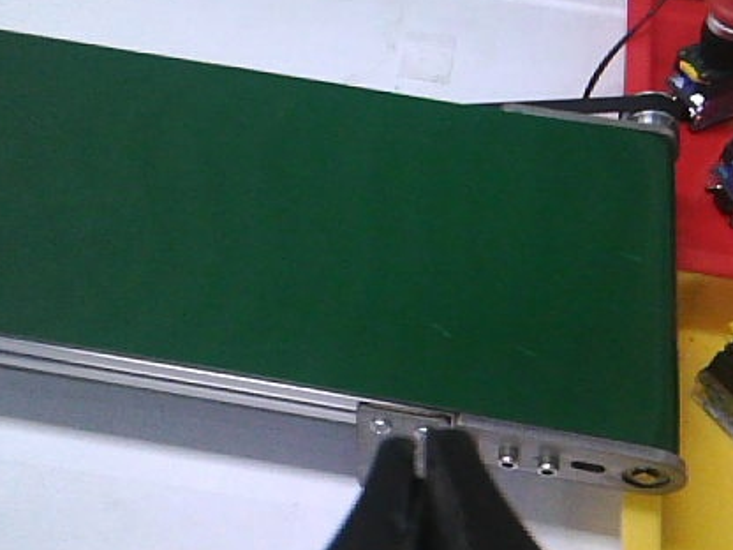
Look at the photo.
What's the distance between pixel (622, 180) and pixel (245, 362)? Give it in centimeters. 17.1
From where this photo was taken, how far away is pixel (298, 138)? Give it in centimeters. 36.8
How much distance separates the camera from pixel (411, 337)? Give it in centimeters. 31.1
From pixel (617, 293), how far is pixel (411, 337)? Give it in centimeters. 8.1
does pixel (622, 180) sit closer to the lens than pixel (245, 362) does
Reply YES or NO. NO
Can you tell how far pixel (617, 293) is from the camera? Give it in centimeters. 32.1
